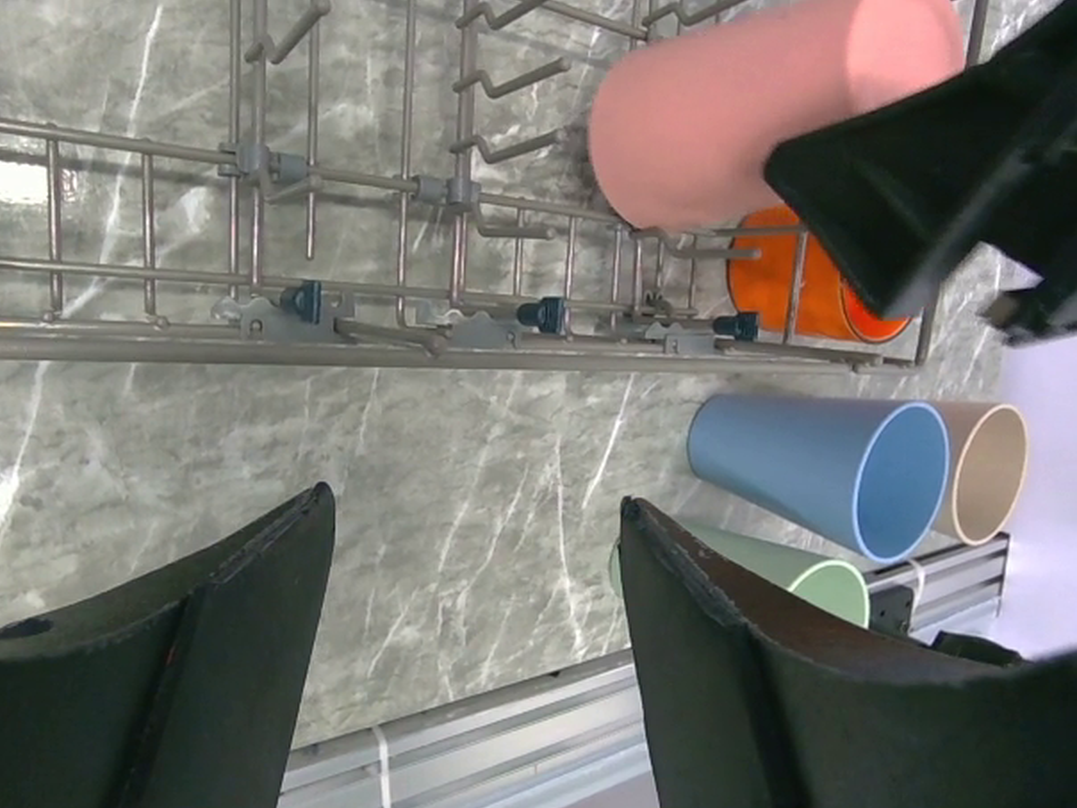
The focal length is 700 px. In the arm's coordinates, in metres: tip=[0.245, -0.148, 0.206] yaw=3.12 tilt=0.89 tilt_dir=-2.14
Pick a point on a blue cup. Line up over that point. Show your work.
Blue cup: pixel (853, 469)
Going straight down, the gripper lands at: (258, 406)
Error right in the picture: about 0.255 m
Error up in the picture: about -0.032 m
Picture right, in the arm's axes = (cos(yaw), sin(yaw)) = (cos(3.12), sin(3.12)) = (-1.000, 0.022)
Picture up, in the arm's axes = (-sin(yaw), cos(yaw)) = (-0.022, -1.000)
Move = error right * picture right + error up * picture up = 0.255 * (-1.000, 0.022) + (-0.032) * (-0.022, -1.000) = (-0.254, 0.038) m
Goal = tip + move = (0.245, -0.148) + (-0.254, 0.038) = (-0.009, -0.110) m
Distance to move = sqrt((-0.254)^2 + 0.038^2) = 0.257 m
Lined up before moving (within 0.02 m)? 0.257 >= 0.02, so no
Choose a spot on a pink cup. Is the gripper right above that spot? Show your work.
Pink cup: pixel (690, 116)
Going straight down, the gripper lands at: (258, 406)
Error right in the picture: about 0.135 m
Error up in the picture: about 0.118 m
Picture right, in the arm's axes = (cos(yaw), sin(yaw)) = (cos(3.12), sin(3.12)) = (-1.000, 0.022)
Picture up, in the arm's axes = (-sin(yaw), cos(yaw)) = (-0.022, -1.000)
Move = error right * picture right + error up * picture up = 0.135 * (-1.000, 0.022) + 0.118 * (-0.022, -1.000) = (-0.138, -0.115) m
Goal = tip + move = (0.245, -0.148) + (-0.138, -0.115) = (0.107, -0.263) m
Distance to move = sqrt((-0.138)^2 + (-0.115)^2) = 0.180 m
Lined up (within 0.02 m)? 0.180 >= 0.02, so no
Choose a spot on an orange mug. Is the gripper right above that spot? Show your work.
Orange mug: pixel (830, 313)
Going straight down, the gripper lands at: (258, 406)
Error right in the picture: about 0.294 m
Error up in the picture: about 0.046 m
Picture right, in the arm's axes = (cos(yaw), sin(yaw)) = (cos(3.12), sin(3.12)) = (-1.000, 0.022)
Picture up, in the arm's axes = (-sin(yaw), cos(yaw)) = (-0.022, -1.000)
Move = error right * picture right + error up * picture up = 0.294 * (-1.000, 0.022) + 0.046 * (-0.022, -1.000) = (-0.295, -0.040) m
Goal = tip + move = (0.245, -0.148) + (-0.295, -0.040) = (-0.050, -0.188) m
Distance to move = sqrt((-0.295)^2 + (-0.040)^2) = 0.298 m
Lined up (within 0.02 m)? 0.298 >= 0.02, so no
